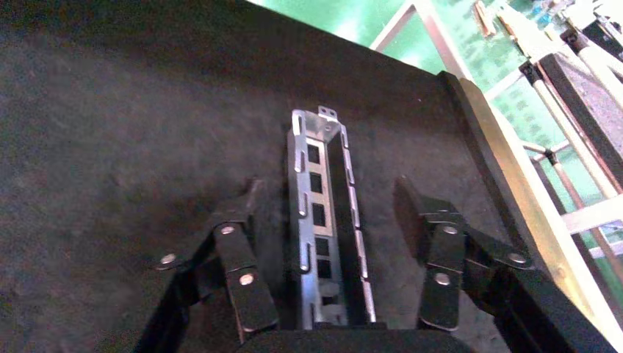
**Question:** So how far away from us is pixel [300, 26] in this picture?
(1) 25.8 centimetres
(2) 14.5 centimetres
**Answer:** 1

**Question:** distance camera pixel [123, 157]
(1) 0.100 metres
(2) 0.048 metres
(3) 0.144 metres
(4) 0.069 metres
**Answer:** 3

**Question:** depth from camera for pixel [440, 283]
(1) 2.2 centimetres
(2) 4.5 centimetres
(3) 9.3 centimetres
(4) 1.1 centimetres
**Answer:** 3

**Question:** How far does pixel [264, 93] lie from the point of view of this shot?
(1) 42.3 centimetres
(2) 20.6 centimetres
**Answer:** 2

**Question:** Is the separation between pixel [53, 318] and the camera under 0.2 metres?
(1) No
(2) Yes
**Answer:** 2

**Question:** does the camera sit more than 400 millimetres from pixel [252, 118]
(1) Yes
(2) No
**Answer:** 2

